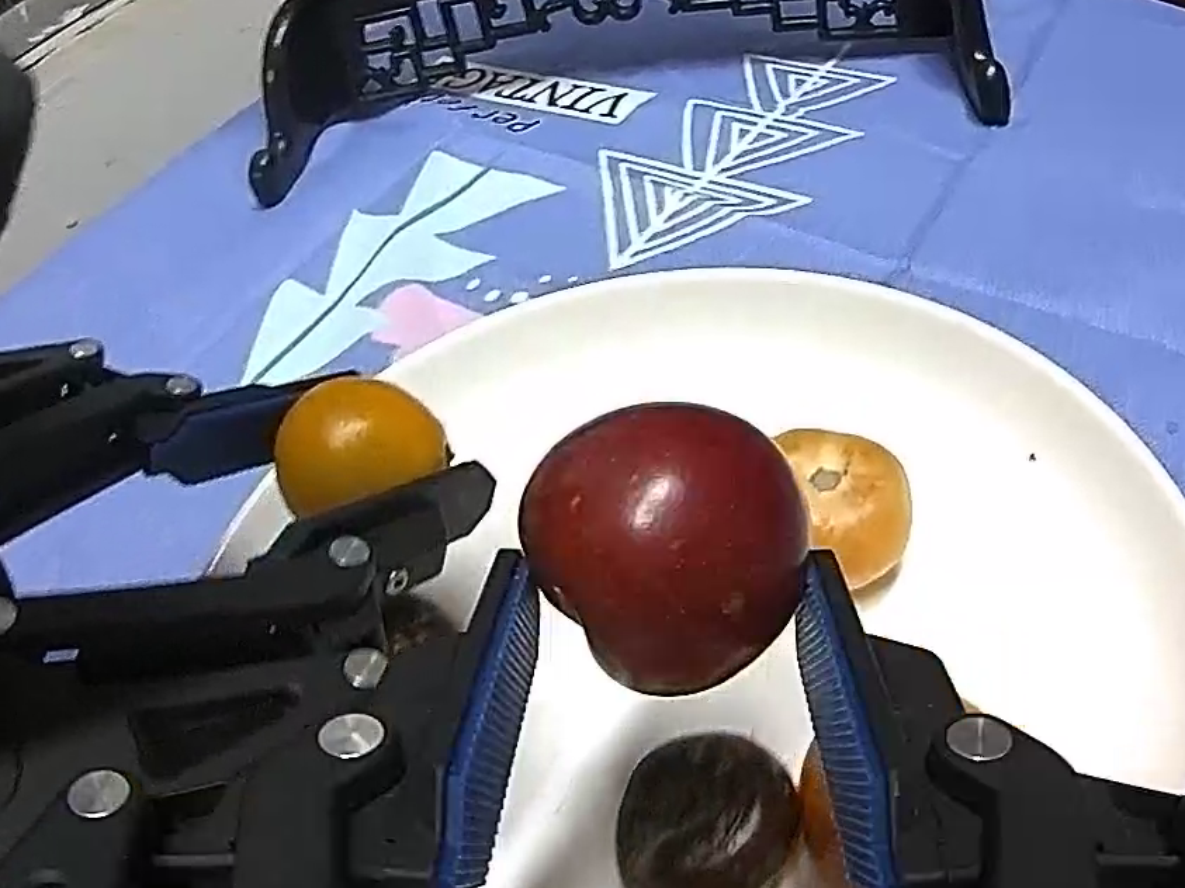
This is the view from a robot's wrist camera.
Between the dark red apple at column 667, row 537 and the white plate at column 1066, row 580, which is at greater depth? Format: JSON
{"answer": "white plate"}

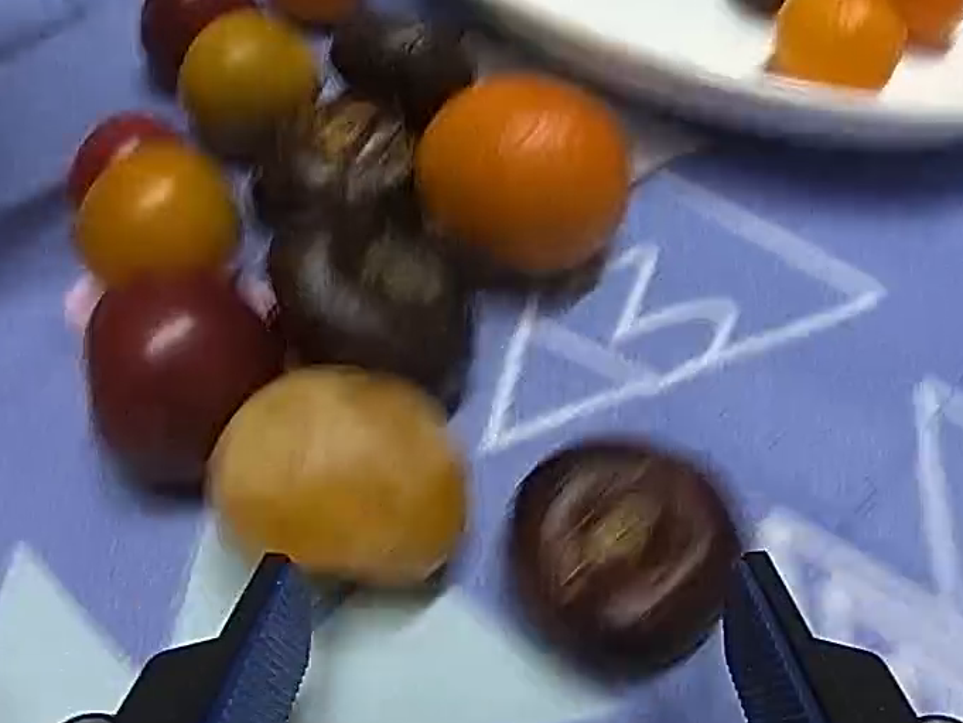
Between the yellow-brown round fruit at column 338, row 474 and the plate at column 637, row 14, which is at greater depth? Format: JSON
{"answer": "plate"}

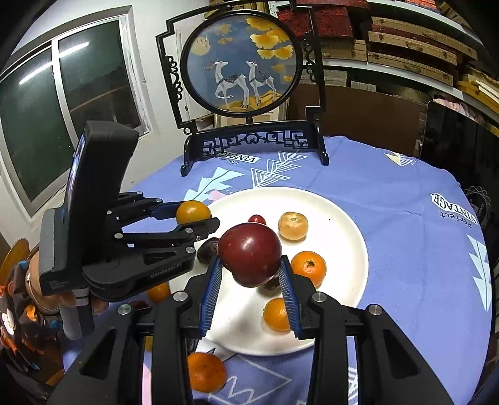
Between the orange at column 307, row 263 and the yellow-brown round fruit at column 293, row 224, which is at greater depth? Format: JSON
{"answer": "yellow-brown round fruit"}

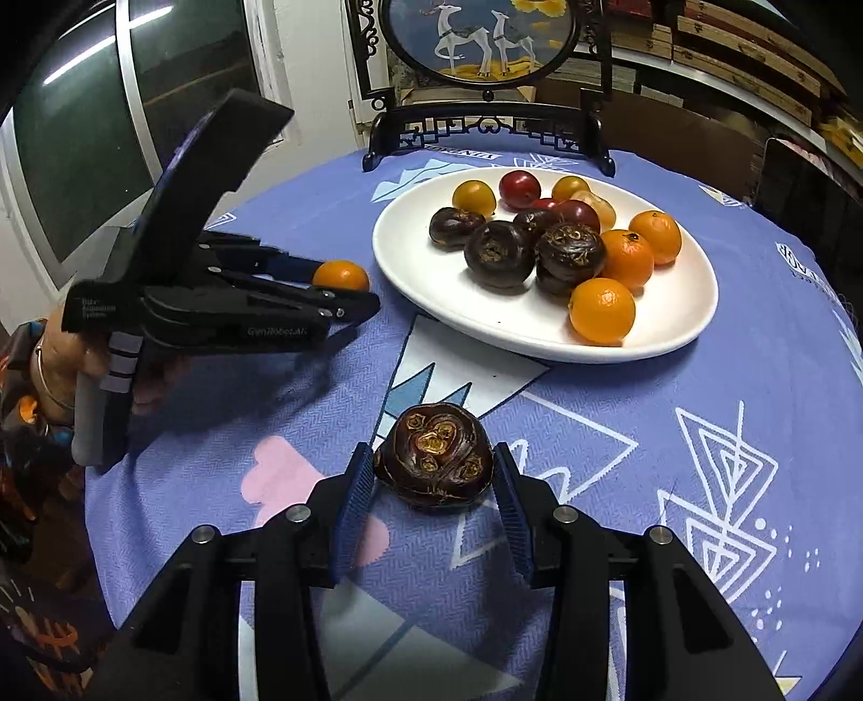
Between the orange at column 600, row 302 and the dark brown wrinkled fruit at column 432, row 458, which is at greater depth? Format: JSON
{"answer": "orange"}

